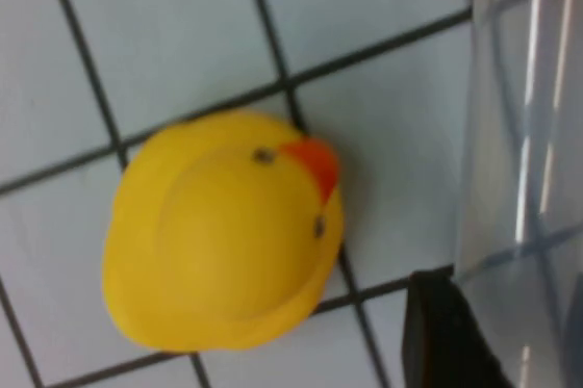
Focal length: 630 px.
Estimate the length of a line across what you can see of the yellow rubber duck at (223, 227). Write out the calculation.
Actual size ≈ 4.8 cm
Endpoints: (223, 112), (223, 348)
Apparent size = 348 - 112 = 236 px
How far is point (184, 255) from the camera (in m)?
0.104
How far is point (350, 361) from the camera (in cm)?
14.8
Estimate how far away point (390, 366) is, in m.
0.146
